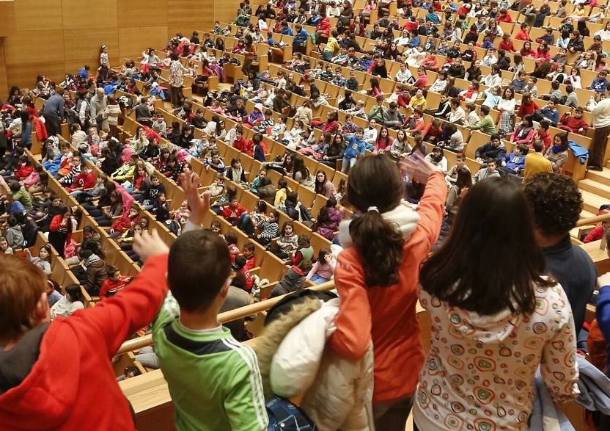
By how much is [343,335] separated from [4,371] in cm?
66

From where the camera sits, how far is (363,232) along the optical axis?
147 cm

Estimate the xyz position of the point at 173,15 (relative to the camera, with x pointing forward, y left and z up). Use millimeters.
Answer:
(15313, 3055, 4637)

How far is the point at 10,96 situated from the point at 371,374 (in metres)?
11.8

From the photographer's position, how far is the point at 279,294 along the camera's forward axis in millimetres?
4977

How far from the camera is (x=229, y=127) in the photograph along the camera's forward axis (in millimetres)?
10076

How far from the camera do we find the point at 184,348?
51.5 inches

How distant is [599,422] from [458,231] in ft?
3.52

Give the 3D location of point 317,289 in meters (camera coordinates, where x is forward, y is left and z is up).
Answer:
(2.00, -0.04, -0.23)

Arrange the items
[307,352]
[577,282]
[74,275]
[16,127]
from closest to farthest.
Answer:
[307,352] < [577,282] < [74,275] < [16,127]

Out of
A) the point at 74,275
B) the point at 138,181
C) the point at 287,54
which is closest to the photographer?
the point at 74,275

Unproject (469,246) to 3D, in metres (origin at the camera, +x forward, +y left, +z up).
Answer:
(1.39, -0.35, -0.07)

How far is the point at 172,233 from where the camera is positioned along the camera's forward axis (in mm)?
6715

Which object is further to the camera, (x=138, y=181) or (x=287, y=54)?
(x=287, y=54)

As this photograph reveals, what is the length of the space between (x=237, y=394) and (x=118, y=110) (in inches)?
403

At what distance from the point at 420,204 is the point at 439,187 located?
0.30 feet

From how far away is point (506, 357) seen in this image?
144cm

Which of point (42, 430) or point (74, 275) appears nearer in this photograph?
point (42, 430)

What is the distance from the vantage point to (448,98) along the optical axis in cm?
953

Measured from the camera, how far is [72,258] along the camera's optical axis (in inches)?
264

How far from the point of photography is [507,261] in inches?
53.4

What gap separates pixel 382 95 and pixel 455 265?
30.4 ft

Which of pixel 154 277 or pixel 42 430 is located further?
pixel 154 277
